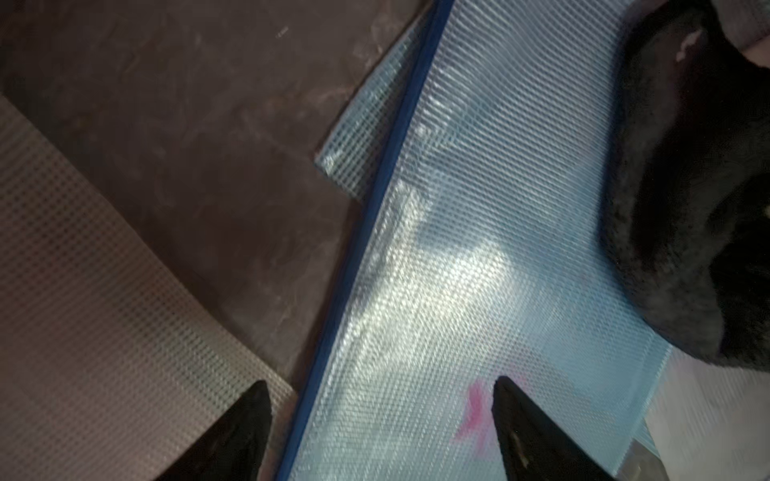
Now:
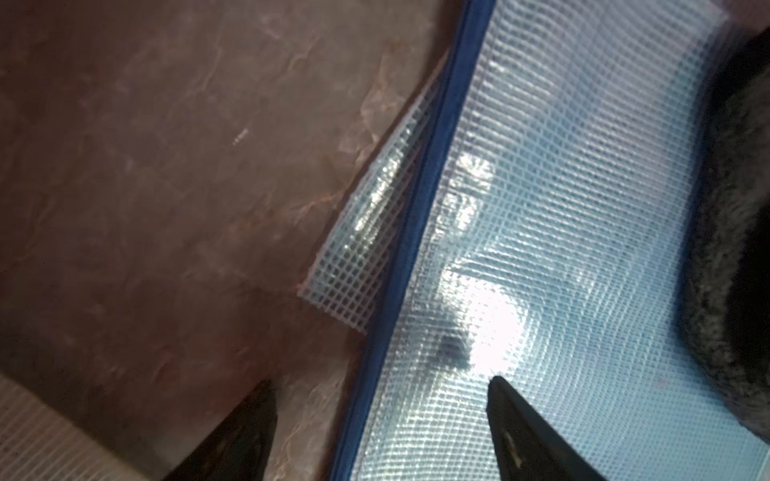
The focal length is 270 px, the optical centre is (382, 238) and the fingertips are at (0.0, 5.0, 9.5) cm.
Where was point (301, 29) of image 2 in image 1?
out of view
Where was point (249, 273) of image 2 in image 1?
[278, 140]
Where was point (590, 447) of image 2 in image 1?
[528, 328]
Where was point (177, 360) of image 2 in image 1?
[216, 203]
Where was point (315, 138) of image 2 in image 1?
[336, 42]
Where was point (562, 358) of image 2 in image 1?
[510, 247]
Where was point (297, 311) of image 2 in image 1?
[312, 177]
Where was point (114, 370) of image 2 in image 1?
[167, 204]
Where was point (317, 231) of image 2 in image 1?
[332, 114]
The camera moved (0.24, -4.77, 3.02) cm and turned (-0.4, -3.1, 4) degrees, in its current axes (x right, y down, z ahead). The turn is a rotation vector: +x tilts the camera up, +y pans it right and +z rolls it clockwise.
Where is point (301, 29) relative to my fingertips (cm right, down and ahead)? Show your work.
Same point in image 1: out of view, so can't triangulate
Estimated depth ≈ 7.8 cm
Right of the camera ≈ -2.4 cm
Down from the camera ≈ -5.7 cm
From the fingertips = (right, down, depth) - fingertips = (-2.4, -5.7, 7.8) - (0.0, 5.0, 9.5) = (-2.4, -10.7, -1.7) cm
Between the fingers? no
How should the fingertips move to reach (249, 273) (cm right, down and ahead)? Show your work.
Same point in image 1: (278, 140)
Lens distortion: small
With the camera's turn undone = (278, 140) rotated by (0.4, 3.1, -4) degrees = (288, 147)
Disparity in y = 147 - 273 = -126 px
Pixels from centre = 147 - 238 = -91 px
Depth = (focal length · move down - pixels from centre · move ahead) / disparity = (270 · (-4.77) - (-91) · 3.02) / (-126) = (-1287.9 - (-274.82)) / (-126) = -1013.08 / (-126) = 8.0 cm
Right of the camera = (x - centre x) · depth / focal length = (249 - 382) · 8.0 / 270 = -3.9 cm
Down from the camera = (y - centre y) · depth / focal length = (273 - 238) · 8.0 / 270 = 1.0 cm
From the fingertips = (right, down, depth) - fingertips = (-3.9, 1.0, 8.0) - (0.0, 5.0, 9.5) = (-3.9, -4.0, -1.5) cm
Between the fingers? no
